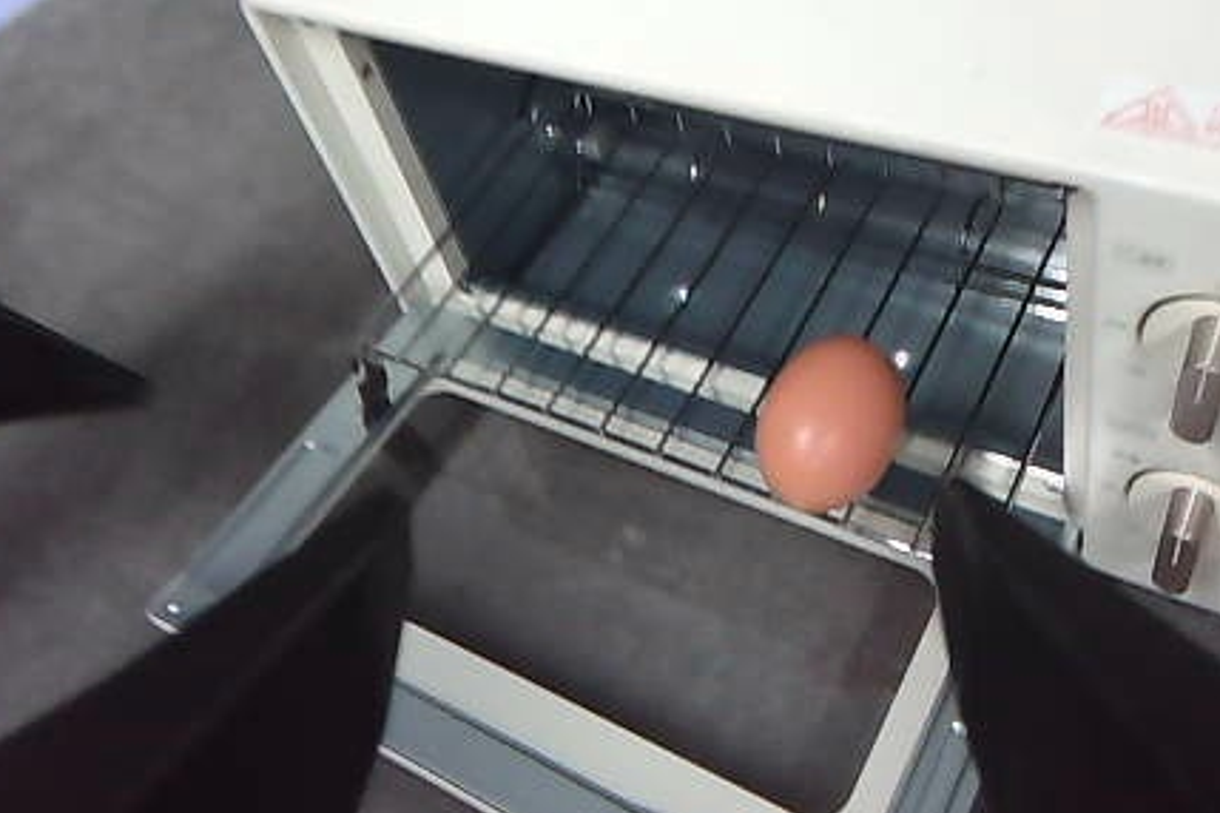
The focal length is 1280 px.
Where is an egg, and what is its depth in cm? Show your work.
Position in the image: (831, 419)
Edge pixels: (797, 507), (864, 341)
Size in the image = sqrt((864 - 797)^2 + (507 - 341)^2) = 179 px
Actual size ≈ 5.8 cm
Distance = focal length * actual size / size in the image = 1280 * 5.8 / 179 = 41.5 cm
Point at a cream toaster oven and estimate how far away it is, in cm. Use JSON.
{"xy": [1016, 63], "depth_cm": 34.1}
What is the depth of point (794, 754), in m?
0.42
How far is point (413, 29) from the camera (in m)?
0.41
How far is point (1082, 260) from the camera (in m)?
0.33
